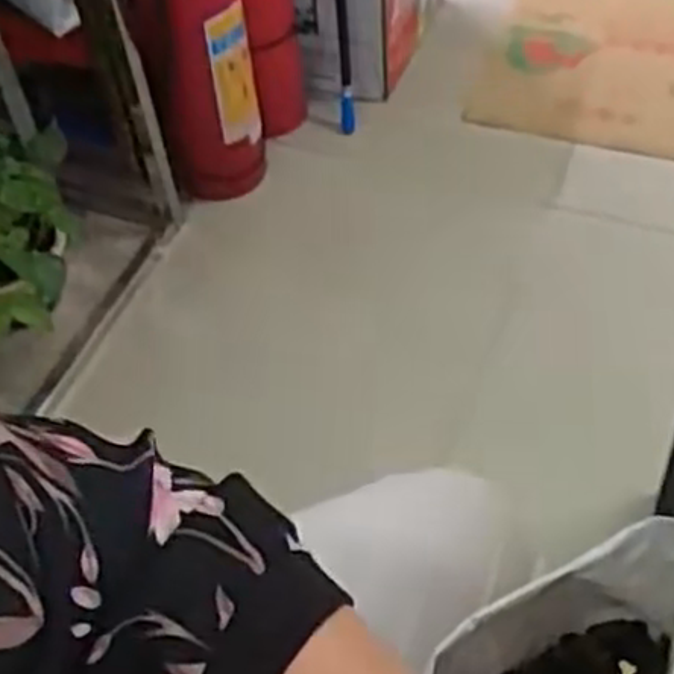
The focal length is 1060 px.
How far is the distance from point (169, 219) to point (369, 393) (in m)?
0.406

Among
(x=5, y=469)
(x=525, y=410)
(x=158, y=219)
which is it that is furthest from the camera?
(x=158, y=219)

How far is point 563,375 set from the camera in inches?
56.95

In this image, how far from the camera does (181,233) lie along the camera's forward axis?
154.8 centimetres

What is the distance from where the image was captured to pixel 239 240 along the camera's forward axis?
1.552m

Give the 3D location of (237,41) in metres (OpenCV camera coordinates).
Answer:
(-0.134, -0.399, 1.422)

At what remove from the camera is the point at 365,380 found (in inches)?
59.08

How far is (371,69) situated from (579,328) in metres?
0.561

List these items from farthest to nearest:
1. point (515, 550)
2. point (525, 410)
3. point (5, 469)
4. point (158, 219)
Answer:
point (158, 219) > point (525, 410) > point (515, 550) > point (5, 469)

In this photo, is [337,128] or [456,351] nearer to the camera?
[456,351]

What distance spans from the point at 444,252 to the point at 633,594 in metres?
0.974

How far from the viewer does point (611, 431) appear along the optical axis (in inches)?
55.72

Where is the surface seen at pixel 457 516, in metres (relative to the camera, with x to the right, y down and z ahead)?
(0.073, 0.108, 0.642)

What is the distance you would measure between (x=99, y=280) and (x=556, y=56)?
836 millimetres

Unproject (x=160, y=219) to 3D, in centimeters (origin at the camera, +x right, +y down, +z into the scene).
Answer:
(-26.8, -17.8, 160.2)

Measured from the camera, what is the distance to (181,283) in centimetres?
153.5

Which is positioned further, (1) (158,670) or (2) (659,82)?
(2) (659,82)

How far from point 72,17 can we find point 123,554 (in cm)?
122.4

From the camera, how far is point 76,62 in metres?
1.472

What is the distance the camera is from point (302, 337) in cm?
153.4

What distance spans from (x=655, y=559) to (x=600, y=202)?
101.9 centimetres

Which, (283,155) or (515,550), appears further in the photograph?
(283,155)

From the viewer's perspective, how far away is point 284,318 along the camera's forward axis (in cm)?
153.6
